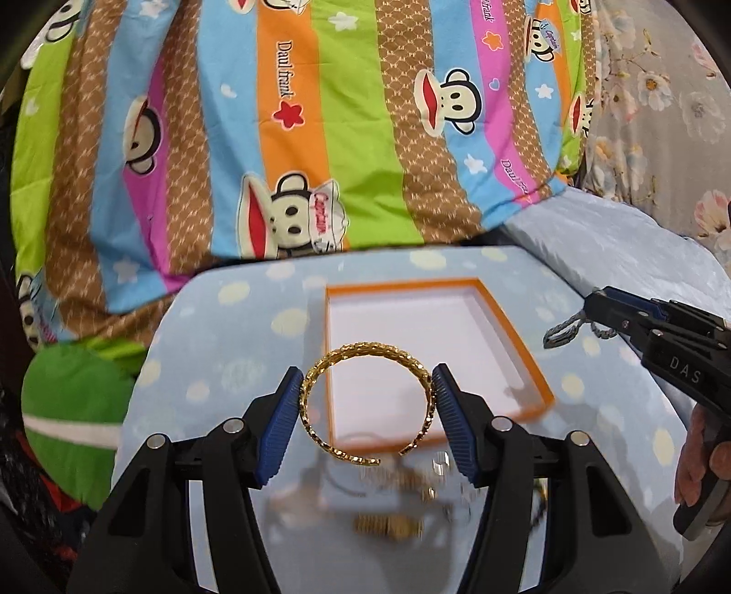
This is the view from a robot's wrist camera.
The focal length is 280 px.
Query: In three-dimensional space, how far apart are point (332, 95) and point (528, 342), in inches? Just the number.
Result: 22.8
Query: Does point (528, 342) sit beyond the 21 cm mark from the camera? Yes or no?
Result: yes
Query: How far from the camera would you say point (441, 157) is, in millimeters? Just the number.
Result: 559
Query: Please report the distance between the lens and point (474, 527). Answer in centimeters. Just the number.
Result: 15.2
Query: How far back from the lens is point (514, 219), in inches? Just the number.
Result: 21.1
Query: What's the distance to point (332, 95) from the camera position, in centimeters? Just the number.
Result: 47.9
